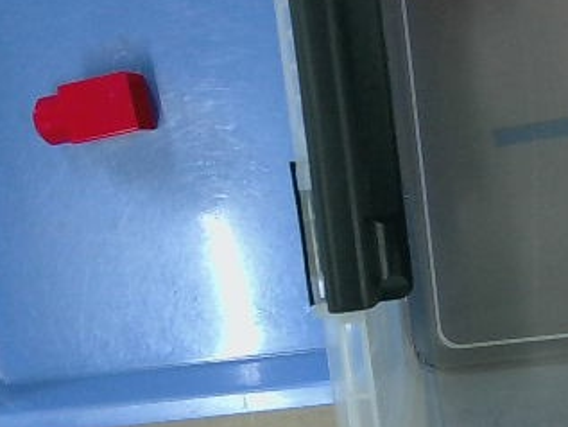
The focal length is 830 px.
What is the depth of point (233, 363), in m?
0.481
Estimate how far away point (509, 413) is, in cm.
42.2
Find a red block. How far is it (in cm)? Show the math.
Location: (104, 106)
Endpoints: (35, 120), (151, 97)
Size in the image = sqrt((151 - 35)^2 + (120 - 97)^2) = 118 px
Actual size: about 6.1 cm
Depth = focal length * actual size / size in the image = 830 * 6.1 / 118 = 42.9 cm
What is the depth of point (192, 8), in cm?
45.5
